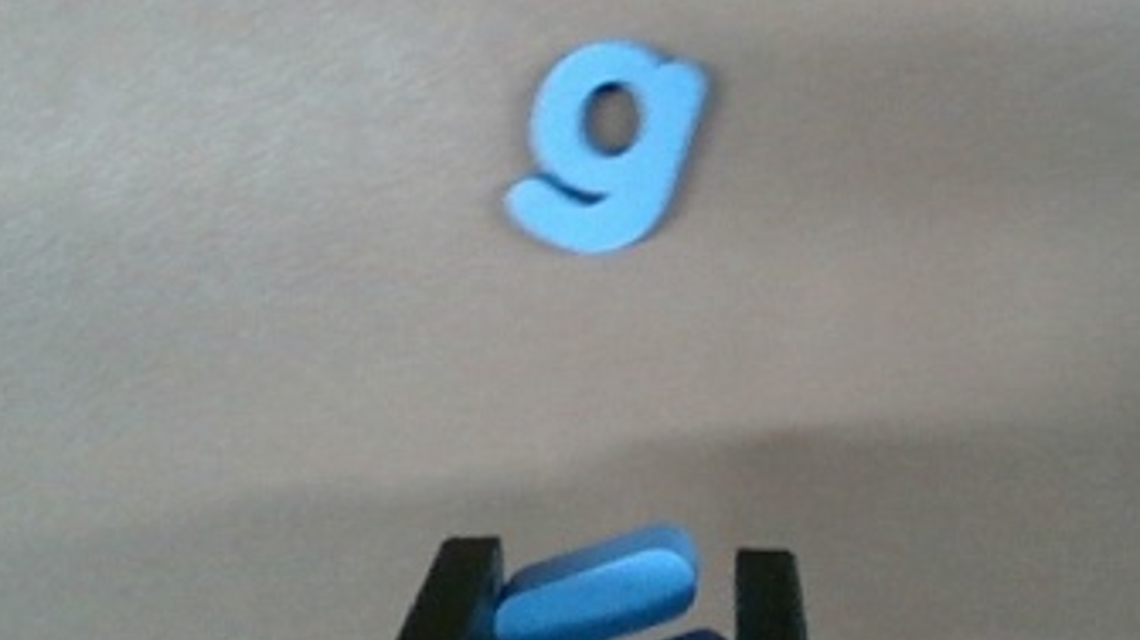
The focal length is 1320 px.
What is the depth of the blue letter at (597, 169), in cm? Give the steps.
Physical size ≈ 3.3 cm
Edge pixels: (570, 251), (639, 44)
Size in the image = √((639 - 570)² + (251 - 44)²) = 218 px
Distance from the camera = focal length · physical size / size in the image = 1320 · 3.3 / 218 = 20.0 cm
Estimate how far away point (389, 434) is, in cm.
21.3
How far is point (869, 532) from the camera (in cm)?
21.3
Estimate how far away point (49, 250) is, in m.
0.21
